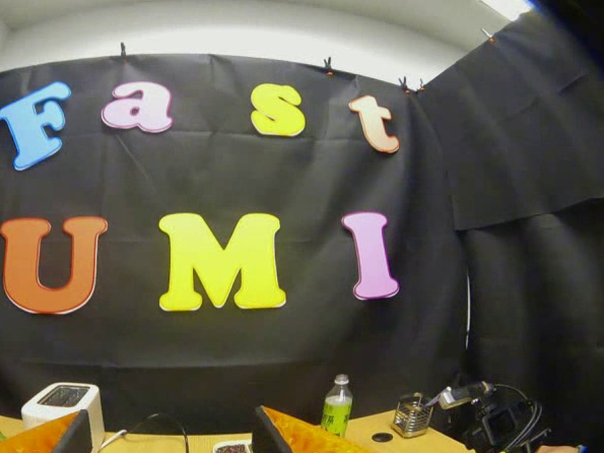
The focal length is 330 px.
Please tell me the depth of the point at [207, 255] as seen from the camera. (in centimetres) Number only.
Answer:
80.7
From this vantage point, how far off is the point at [47, 316], in centimetres? Number only.
Answer:
56.2
What distance is the point at [189, 125] from the camera at, in centimetres? Number only.
Answer:
88.2
